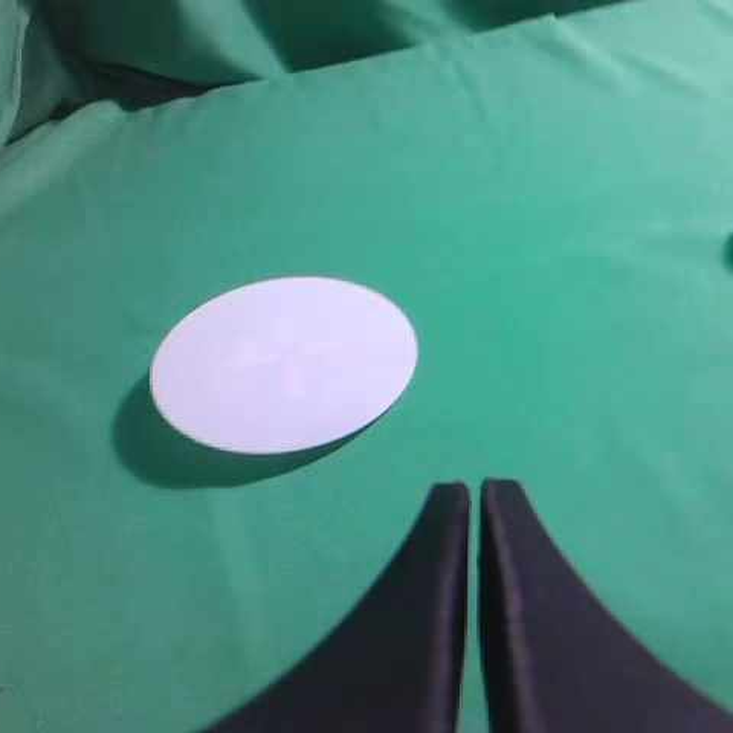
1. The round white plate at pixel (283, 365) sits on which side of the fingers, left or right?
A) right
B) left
B
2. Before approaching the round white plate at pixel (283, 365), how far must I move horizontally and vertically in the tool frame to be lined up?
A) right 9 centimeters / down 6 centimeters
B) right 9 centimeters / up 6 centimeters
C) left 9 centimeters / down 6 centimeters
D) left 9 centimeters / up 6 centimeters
C
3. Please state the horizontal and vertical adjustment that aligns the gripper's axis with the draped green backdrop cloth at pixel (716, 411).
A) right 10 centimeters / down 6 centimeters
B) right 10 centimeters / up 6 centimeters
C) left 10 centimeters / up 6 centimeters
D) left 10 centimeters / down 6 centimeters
A
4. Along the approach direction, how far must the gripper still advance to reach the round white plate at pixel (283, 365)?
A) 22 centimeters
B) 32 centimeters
A
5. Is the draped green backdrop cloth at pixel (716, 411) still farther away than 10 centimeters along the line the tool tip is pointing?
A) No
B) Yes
B
